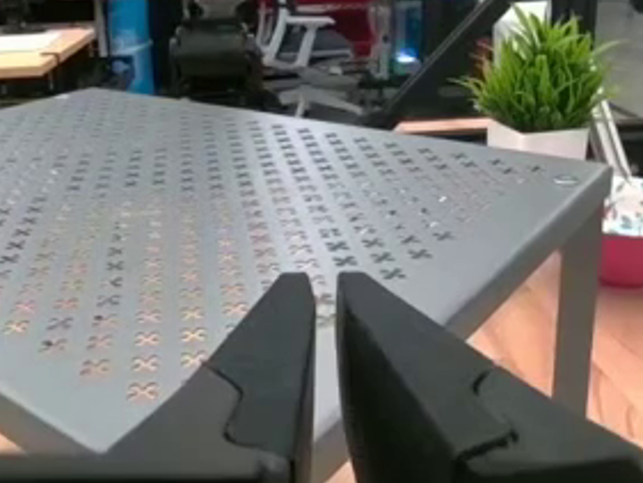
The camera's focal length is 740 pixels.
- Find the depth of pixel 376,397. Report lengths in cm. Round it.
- Approximately 9 centimetres
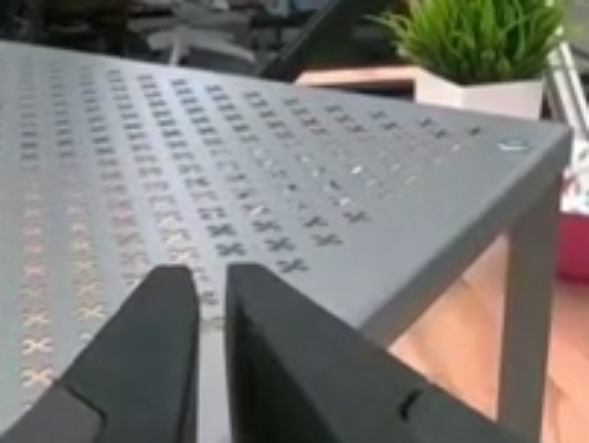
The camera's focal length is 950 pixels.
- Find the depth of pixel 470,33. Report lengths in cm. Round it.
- Approximately 67 centimetres
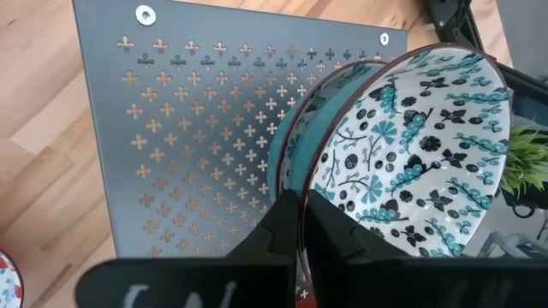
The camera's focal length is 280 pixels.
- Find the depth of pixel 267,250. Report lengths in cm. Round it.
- Approximately 6 centimetres
